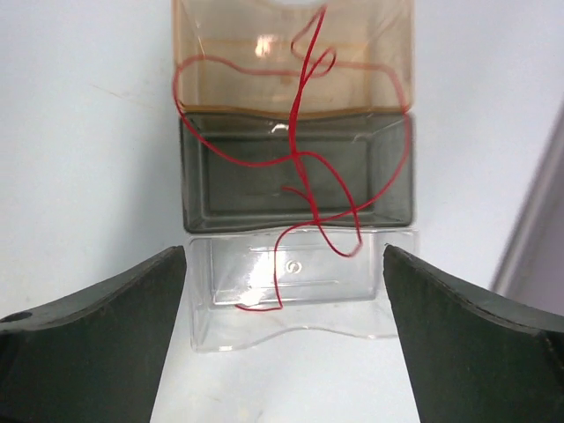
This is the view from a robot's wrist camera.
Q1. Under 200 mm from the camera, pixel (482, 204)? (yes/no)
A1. no

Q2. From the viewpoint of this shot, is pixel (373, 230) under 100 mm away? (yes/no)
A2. no

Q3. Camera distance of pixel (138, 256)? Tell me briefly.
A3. 290 mm or so.

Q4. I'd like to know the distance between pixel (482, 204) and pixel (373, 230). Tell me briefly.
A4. About 146 mm apart.

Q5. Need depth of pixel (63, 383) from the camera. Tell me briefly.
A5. 69 mm, roughly.

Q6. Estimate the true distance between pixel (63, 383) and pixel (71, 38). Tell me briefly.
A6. They're about 296 mm apart.

